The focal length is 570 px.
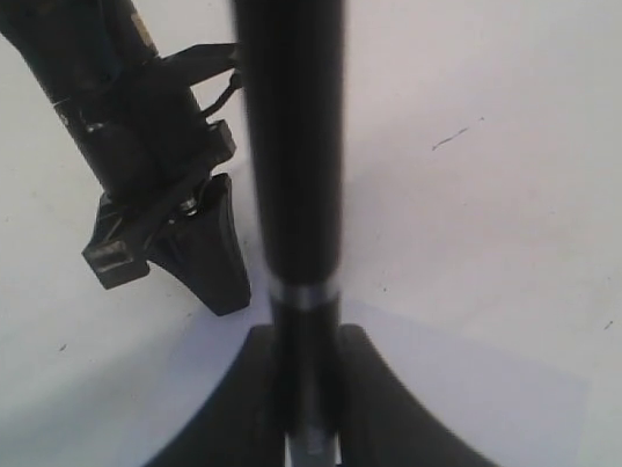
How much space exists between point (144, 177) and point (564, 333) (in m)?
0.222

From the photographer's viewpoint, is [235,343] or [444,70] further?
[444,70]

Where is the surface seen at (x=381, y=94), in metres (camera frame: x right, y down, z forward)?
(0.050, -0.099, 0.407)

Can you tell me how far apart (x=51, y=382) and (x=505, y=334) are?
0.827 ft

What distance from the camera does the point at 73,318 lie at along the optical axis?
34.8cm

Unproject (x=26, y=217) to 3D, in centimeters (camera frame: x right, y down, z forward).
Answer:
(-20.0, -1.1, 39.9)

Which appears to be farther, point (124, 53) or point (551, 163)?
point (551, 163)

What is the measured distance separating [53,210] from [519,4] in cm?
37.3

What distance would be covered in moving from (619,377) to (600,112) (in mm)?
171

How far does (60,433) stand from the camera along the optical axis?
0.310 m

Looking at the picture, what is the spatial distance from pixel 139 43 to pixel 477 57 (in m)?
0.256

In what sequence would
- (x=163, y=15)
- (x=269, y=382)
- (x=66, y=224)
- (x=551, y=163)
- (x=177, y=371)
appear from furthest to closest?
(x=163, y=15) → (x=66, y=224) → (x=551, y=163) → (x=177, y=371) → (x=269, y=382)

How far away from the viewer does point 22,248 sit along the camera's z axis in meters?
0.385

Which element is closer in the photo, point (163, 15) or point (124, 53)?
point (124, 53)

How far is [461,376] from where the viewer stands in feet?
0.960

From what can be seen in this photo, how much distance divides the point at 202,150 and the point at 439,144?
0.560 ft

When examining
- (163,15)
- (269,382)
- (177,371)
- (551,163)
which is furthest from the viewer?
(163,15)

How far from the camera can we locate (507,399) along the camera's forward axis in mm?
283

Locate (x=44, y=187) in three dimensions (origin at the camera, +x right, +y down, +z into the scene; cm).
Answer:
(-19.4, -3.4, 41.3)

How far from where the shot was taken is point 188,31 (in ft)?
1.590

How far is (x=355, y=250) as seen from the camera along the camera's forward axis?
34.2cm

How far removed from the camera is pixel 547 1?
429 millimetres

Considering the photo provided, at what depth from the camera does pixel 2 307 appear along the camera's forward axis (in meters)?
0.361
